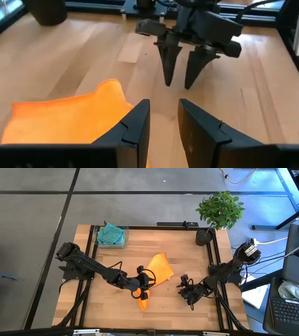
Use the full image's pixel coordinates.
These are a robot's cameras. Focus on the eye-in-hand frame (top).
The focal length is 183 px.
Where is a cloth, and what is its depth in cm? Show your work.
Pixel: (71, 118)
Opposite edges: (2, 135), (129, 103)
Span in pixels = sqrt((129 - 2)**2 + (135 - 103)**2) = 131 px
Real span ~ 20.8 cm
Distance from the camera = focal length * real span / span in pixels = 183 * 20.8 / 131 = 29.1 cm
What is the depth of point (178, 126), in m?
0.293
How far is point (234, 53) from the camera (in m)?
0.319
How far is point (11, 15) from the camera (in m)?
0.517
